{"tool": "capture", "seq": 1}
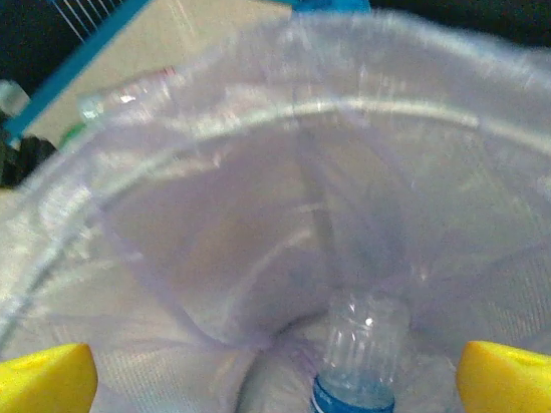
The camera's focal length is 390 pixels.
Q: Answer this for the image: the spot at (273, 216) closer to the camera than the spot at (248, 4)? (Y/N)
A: Y.
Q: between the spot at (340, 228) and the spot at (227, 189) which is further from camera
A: The spot at (340, 228).
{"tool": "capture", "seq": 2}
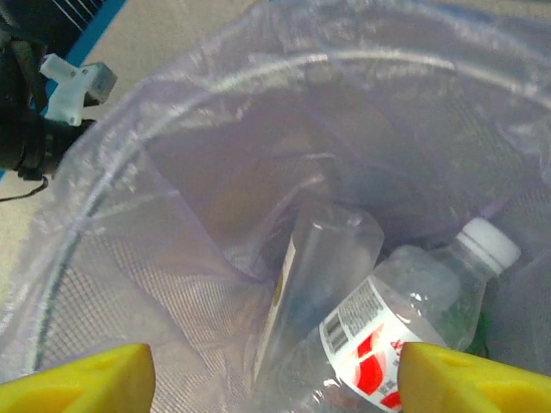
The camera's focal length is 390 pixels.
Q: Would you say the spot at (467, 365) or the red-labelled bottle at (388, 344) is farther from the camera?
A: The red-labelled bottle at (388, 344).
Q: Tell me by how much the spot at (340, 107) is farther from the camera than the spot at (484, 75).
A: 5.4 cm.
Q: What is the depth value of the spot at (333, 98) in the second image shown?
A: 20.2 cm.
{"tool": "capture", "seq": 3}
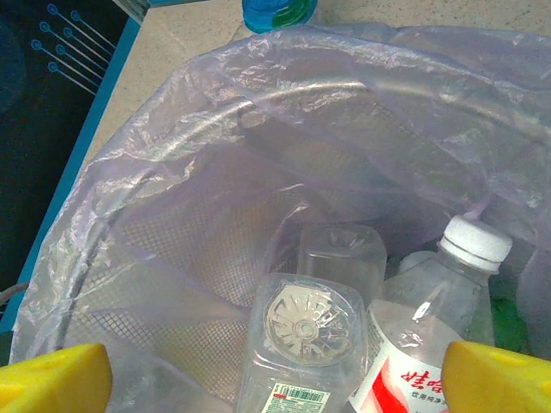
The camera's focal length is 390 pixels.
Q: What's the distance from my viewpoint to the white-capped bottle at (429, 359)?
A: 20.0 cm.
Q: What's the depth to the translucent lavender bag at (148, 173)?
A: 19.9 cm.
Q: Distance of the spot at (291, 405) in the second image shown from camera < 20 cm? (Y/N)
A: N.
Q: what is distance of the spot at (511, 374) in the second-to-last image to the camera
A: 7.2 cm.
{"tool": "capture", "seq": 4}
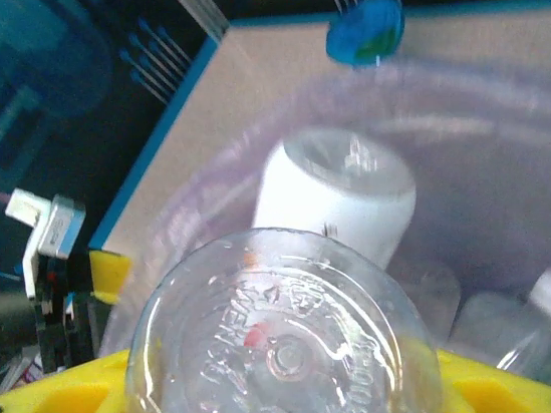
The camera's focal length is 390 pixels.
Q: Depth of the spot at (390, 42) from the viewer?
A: 45.5 cm.
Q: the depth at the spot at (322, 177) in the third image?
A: 22.8 cm.
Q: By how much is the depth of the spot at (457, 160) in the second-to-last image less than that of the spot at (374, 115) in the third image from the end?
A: 4.3 cm.
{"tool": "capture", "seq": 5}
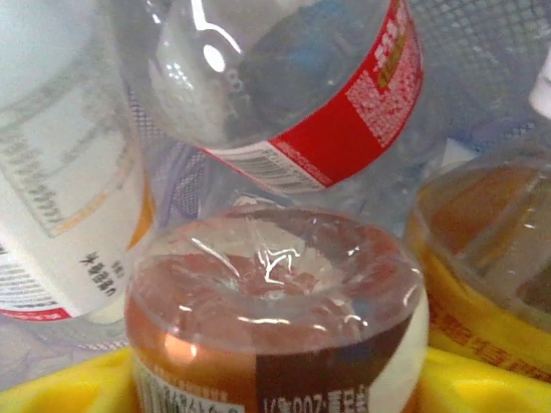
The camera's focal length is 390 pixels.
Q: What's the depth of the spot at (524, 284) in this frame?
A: 7.3 cm.
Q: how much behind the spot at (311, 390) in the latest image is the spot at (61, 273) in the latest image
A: 3.7 cm.
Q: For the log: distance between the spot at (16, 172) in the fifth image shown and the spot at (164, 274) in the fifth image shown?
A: 3.2 cm.
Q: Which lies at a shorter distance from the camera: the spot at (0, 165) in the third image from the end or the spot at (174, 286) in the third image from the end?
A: The spot at (174, 286) in the third image from the end.
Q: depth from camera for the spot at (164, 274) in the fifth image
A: 7.3 cm.
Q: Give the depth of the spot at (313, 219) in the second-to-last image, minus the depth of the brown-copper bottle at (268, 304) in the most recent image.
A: 6.5 cm.
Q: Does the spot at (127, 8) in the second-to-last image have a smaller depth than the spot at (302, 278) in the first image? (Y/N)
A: N.
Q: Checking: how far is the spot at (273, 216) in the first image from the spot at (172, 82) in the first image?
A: 9.1 cm.
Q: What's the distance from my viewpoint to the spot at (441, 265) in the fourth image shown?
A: 27.4 cm.
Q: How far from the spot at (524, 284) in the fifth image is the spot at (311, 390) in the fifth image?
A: 4.5 cm.
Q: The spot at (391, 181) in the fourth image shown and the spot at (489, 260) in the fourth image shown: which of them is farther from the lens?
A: The spot at (489, 260) in the fourth image shown.
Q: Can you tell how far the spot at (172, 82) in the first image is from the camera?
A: 14.6 cm.
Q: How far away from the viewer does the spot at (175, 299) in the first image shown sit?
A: 21.4 cm.
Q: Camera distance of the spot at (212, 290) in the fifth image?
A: 7.0 cm.
